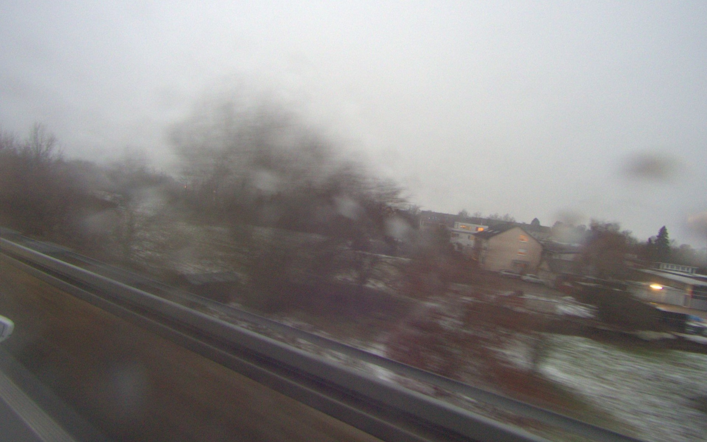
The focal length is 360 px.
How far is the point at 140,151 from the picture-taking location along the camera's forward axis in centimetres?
2170

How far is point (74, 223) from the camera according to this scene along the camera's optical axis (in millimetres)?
18892

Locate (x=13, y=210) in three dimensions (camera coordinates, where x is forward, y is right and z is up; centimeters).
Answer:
(1897, -1782, 100)

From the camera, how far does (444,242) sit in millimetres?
13745

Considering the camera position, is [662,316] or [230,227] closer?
[230,227]

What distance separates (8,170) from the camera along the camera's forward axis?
19669 millimetres

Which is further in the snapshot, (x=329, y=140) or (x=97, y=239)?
(x=97, y=239)

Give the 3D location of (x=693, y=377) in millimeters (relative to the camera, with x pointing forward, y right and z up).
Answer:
(30088, 28010, -11690)

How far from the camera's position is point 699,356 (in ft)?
118

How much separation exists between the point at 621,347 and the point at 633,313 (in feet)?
18.5

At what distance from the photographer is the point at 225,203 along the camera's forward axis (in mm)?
10457

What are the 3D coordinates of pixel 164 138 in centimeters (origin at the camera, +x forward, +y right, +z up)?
(896, -471, 220)

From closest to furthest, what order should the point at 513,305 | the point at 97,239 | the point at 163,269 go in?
1. the point at 513,305
2. the point at 163,269
3. the point at 97,239

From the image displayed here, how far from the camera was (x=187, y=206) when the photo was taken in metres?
10.3

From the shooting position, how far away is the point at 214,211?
35.7 ft

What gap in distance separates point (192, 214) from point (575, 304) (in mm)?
22684

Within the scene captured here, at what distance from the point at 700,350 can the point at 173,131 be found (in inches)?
2026

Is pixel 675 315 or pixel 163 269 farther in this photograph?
pixel 675 315

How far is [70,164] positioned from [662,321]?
57108mm

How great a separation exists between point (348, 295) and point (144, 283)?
353 inches

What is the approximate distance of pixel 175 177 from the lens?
1108cm

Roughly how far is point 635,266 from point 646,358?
8777 millimetres

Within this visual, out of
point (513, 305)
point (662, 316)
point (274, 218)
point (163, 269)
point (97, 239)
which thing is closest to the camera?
point (274, 218)
